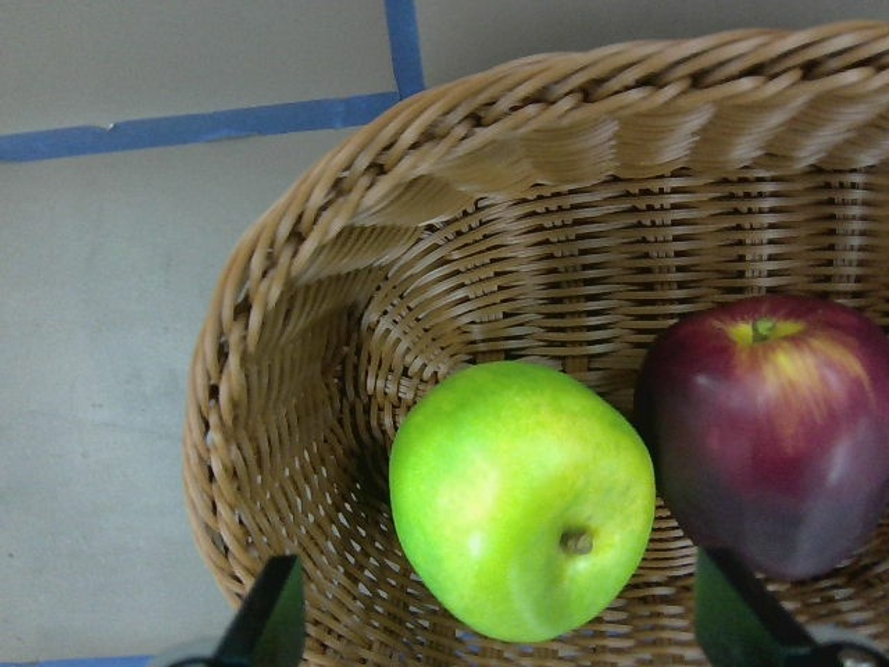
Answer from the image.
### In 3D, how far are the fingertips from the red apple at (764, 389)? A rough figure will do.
4 in in a straight line.

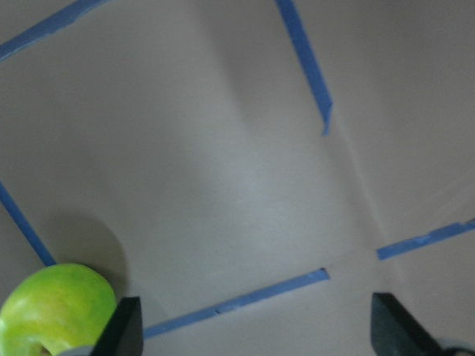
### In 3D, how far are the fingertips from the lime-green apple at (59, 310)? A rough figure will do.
6 in in a straight line.

